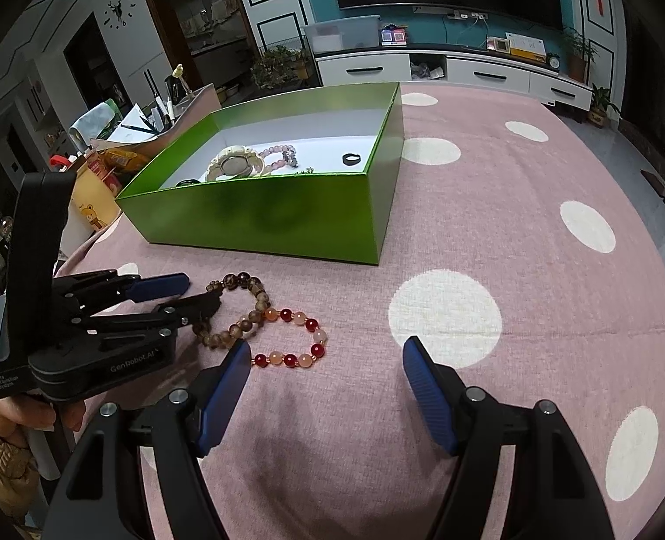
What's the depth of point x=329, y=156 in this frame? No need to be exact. Approximately 29 cm.
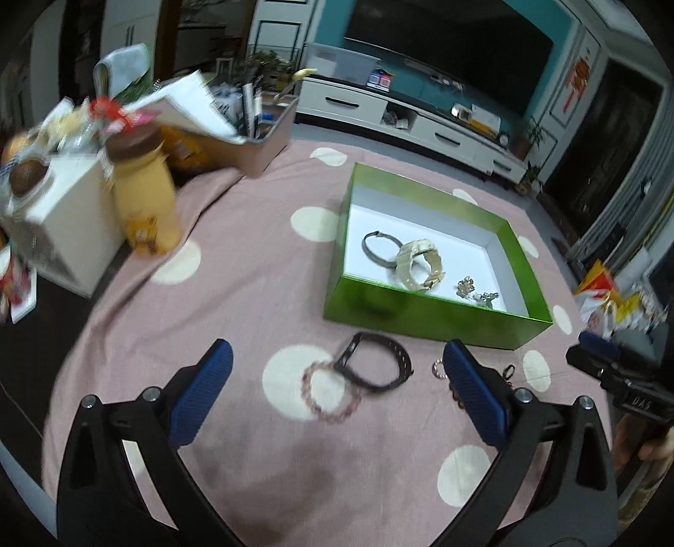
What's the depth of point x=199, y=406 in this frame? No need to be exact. Approximately 7 cm.
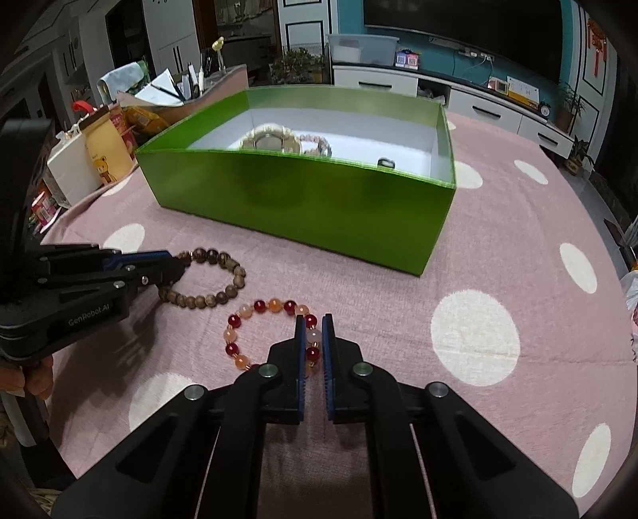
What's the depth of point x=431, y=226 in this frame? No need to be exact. Approximately 12 cm.
